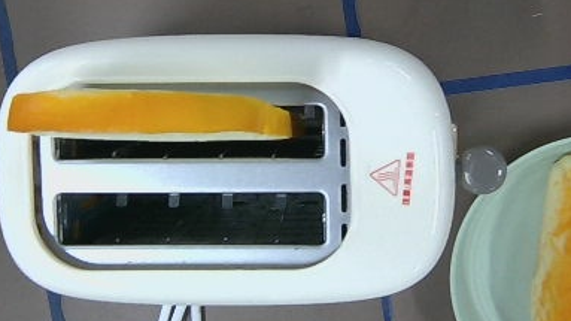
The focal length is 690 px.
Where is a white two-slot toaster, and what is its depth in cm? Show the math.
Location: (333, 214)
Edge pixels: (224, 36), (224, 303)
Span in the image = 303 - 36 = 267 px
True span ~ 12.7 cm
Depth = focal length * true span / span in the image = 690 * 12.7 / 267 = 32.8 cm
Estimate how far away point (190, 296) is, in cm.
32.7
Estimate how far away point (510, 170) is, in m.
0.463
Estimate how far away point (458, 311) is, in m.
0.471
